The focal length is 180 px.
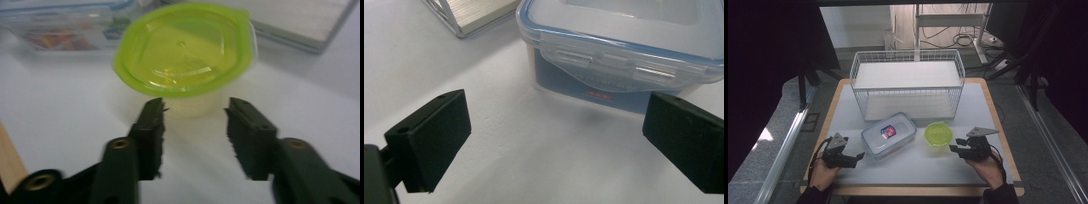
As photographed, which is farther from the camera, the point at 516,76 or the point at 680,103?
the point at 516,76

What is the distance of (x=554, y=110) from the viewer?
0.495ft

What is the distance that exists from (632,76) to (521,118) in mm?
85

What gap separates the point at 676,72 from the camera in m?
0.101

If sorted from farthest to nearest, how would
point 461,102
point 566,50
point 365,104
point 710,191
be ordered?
point 365,104, point 566,50, point 461,102, point 710,191

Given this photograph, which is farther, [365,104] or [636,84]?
[365,104]

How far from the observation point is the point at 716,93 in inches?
6.28

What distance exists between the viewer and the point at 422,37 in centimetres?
19.8

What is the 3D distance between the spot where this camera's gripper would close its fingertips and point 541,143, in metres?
0.040

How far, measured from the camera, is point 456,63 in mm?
178

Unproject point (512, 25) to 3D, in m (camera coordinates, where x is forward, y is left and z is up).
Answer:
(0.208, 0.036, 0.087)

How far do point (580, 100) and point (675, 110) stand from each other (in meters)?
0.087

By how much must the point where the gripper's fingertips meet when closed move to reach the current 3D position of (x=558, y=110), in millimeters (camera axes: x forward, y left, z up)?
(39, -1, -5)

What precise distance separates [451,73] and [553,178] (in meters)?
0.131

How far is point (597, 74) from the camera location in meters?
0.119

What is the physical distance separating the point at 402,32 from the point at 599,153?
0.239 metres

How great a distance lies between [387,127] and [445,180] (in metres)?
0.069

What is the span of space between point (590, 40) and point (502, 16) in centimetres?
14.6

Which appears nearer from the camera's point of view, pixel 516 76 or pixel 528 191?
pixel 528 191

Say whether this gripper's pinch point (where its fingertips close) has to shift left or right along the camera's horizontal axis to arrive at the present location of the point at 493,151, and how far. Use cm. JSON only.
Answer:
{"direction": "left", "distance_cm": 4.6}

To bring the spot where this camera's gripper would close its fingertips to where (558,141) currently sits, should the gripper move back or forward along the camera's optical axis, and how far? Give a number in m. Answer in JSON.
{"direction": "forward", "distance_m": 0.026}

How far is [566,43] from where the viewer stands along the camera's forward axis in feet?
0.345

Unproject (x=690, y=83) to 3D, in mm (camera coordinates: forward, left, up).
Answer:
(104, -83, 10)

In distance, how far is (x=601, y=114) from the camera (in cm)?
14.9

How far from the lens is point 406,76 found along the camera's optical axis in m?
0.171

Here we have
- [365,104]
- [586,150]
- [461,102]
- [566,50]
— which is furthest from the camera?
[365,104]

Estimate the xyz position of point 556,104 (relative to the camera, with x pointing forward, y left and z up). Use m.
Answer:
(0.153, -0.010, -0.002)
